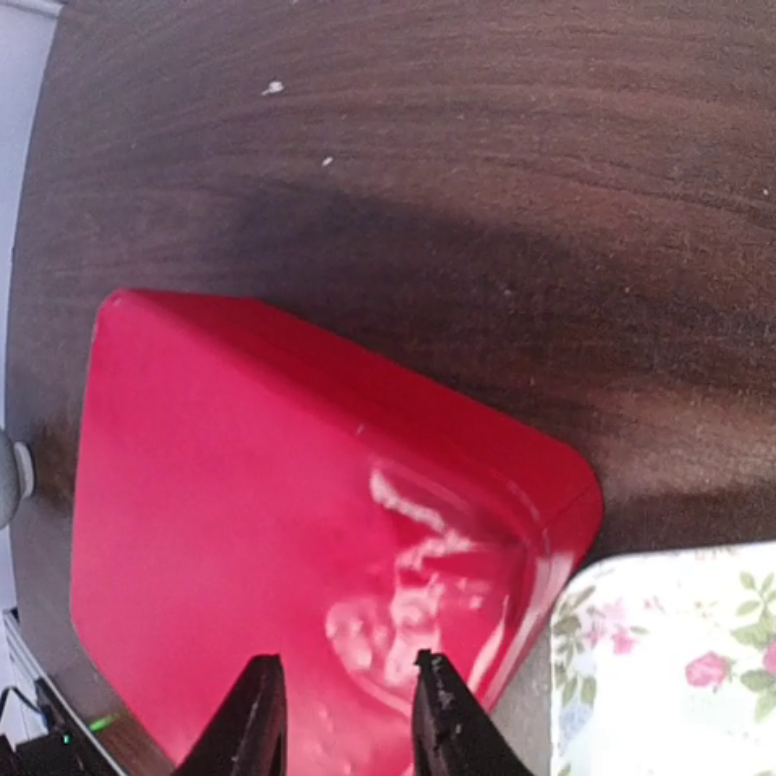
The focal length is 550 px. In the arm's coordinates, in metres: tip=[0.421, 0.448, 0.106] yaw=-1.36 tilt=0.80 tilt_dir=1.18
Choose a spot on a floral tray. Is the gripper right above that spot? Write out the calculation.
Floral tray: pixel (699, 662)
Spot straight below the gripper: (421, 632)
Error right in the picture ≈ 0.058 m
Error up in the picture ≈ -0.028 m
Picture right, in the arm's axes = (cos(yaw), sin(yaw)) = (cos(-1.36), sin(-1.36)) = (0.209, -0.978)
Picture up, in the arm's axes = (-sin(yaw), cos(yaw)) = (0.978, 0.209)
Move = error right × picture right + error up × picture up = 0.058 × (0.209, -0.978) + (-0.028) × (0.978, 0.209) = (-0.015, -0.063) m
Target = tip + move = (0.421, 0.448) + (-0.015, -0.063) = (0.406, 0.385) m
Distance to move = √((-0.015)² + (-0.063)²) = 0.065 m
Lined up (within 0.02 m)? 0.065 ≥ 0.02, so no
